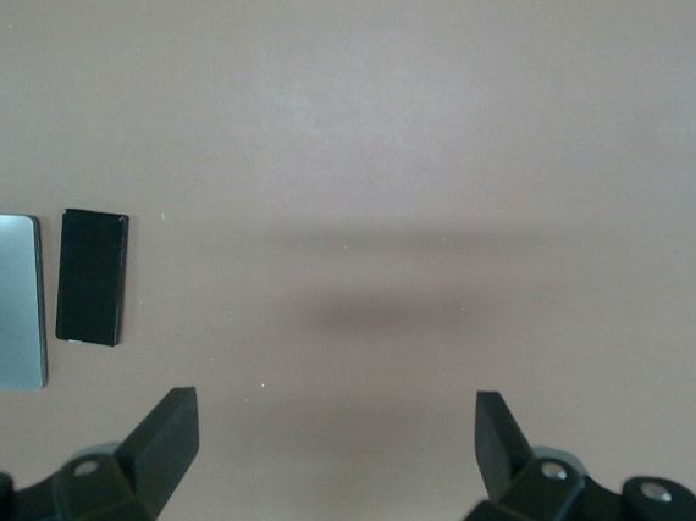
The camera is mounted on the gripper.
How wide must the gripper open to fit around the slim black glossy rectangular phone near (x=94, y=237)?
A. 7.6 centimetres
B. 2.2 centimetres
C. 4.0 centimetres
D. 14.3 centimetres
A. 7.6 centimetres
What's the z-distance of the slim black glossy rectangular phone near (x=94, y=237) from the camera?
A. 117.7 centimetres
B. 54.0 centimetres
B. 54.0 centimetres
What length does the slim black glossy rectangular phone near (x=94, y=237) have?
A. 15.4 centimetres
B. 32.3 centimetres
A. 15.4 centimetres
